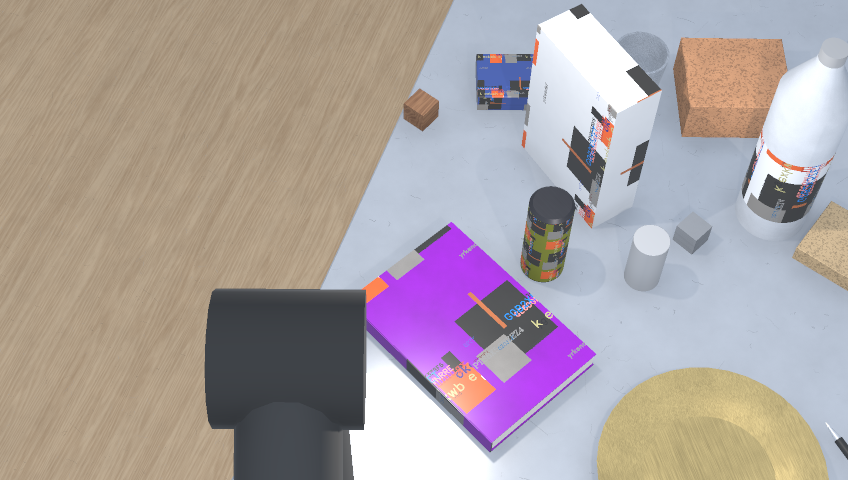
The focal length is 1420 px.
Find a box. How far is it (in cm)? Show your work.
Position in the image: (726, 85)
Edges: (730, 38), (730, 137)
Apparent size = 137 − 38 = 99 px
Actual size ≈ 13.1 cm
Distance from the camera = focal length × actual size / apparent size = 1420 × 13.1 / 99 = 187.9 cm
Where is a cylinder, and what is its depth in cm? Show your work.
Position in the image: (646, 257)
Edges: (629, 252), (663, 263)
Apparent size = √((663 − 629)² + (263 − 252)²) = 36 px
Actual size ≈ 4.1 cm
Distance from the camera = focal length × actual size / apparent size = 1420 × 4.1 / 36 = 161.7 cm
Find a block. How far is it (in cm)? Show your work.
Position in the image: (421, 109)
Edges: (407, 100), (435, 118)
Apparent size = √((435 − 407)² + (118 − 100)²) = 33 px
Actual size ≈ 4.3 cm
Distance from the camera = focal length × actual size / apparent size = 1420 × 4.3 / 33 = 185.0 cm
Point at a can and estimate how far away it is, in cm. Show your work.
Position in the image: (547, 233)
Edges: (525, 230), (569, 237)
Apparent size = √((569 − 525)² + (237 − 230)²) = 45 px
Actual size ≈ 5.2 cm
Distance from the camera = focal length × actual size / apparent size = 1420 × 5.2 / 45 = 164.1 cm
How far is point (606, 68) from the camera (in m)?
1.601
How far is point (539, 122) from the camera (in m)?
1.751
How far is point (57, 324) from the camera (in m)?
2.716
